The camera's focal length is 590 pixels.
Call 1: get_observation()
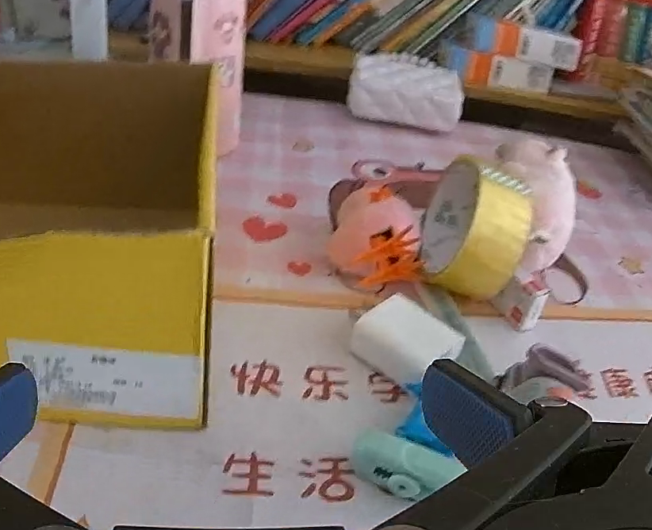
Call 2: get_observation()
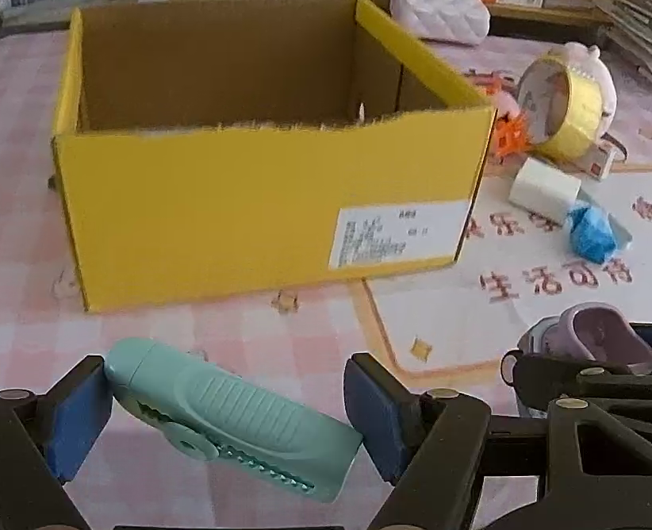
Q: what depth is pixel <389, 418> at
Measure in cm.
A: 10.9
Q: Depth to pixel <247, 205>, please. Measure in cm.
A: 30.5
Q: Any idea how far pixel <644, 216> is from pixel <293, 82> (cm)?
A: 33.4
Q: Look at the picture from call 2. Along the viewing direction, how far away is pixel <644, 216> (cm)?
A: 47.2
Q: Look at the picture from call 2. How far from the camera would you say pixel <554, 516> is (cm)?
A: 6.6
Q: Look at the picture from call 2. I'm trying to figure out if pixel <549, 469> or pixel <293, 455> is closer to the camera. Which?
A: pixel <549, 469>
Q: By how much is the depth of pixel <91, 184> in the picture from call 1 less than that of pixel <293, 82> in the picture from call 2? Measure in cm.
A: 8.1
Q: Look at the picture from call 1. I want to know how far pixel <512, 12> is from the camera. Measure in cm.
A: 70.1
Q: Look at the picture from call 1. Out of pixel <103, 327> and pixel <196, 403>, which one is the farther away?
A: pixel <196, 403>
